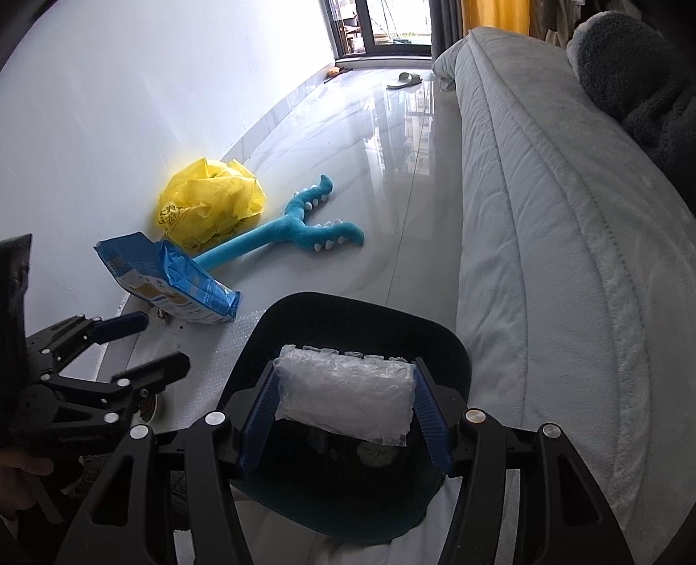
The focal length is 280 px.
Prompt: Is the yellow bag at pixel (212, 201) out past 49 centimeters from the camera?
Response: Yes

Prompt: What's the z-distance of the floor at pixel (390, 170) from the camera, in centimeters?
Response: 80.8 centimeters

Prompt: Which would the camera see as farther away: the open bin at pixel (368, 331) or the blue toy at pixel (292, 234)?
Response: The blue toy

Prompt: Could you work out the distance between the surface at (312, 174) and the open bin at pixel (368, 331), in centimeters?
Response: 73.6 centimeters

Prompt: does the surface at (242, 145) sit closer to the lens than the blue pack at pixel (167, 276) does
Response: No

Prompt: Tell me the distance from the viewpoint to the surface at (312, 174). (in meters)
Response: 0.867 meters

